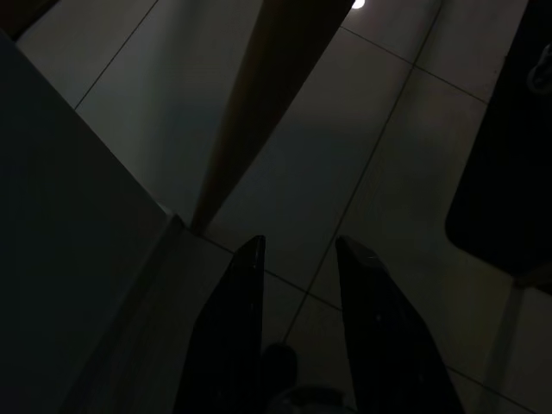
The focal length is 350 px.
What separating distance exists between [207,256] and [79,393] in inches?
11.54

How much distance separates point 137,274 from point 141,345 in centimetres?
15.0

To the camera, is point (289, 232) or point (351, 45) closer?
point (289, 232)

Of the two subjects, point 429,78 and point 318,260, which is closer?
point 318,260

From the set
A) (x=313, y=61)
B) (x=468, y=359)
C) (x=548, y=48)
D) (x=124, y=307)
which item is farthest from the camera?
(x=548, y=48)

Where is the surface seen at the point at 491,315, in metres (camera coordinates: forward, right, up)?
(0.684, 0.434, -0.215)

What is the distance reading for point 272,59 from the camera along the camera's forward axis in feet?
0.725

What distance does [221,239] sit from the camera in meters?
0.658

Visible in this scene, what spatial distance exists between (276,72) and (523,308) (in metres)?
0.749

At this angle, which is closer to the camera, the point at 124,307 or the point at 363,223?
the point at 124,307

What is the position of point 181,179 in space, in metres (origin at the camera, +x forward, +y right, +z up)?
(0.676, -0.188, 0.058)

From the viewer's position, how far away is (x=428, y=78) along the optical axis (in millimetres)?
801

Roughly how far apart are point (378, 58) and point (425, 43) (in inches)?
5.24

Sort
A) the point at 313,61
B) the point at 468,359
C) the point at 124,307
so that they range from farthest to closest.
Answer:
the point at 468,359
the point at 124,307
the point at 313,61

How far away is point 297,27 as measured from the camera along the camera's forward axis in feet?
0.642

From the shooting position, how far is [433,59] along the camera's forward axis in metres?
0.813

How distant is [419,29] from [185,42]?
56.5 centimetres

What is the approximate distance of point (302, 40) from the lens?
0.670 feet

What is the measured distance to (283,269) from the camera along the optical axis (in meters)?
0.662

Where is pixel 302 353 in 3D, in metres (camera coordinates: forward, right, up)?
(0.633, 0.048, -0.268)

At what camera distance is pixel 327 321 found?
0.651 metres

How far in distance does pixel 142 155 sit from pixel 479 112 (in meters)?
0.763

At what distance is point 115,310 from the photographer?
517mm
